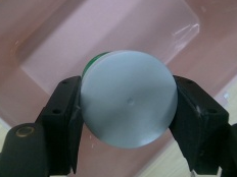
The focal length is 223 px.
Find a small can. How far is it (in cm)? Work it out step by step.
Location: (128, 107)
Opposite edges: (129, 50), (129, 148)
Size in pixels = 148 - 50 = 98 px
Real size ≈ 4.0 cm
Depth = focal length · real size / size in pixels = 223 · 4.0 / 98 = 9.1 cm
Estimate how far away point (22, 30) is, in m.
0.256
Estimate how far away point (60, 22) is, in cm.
26.2
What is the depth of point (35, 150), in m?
0.060
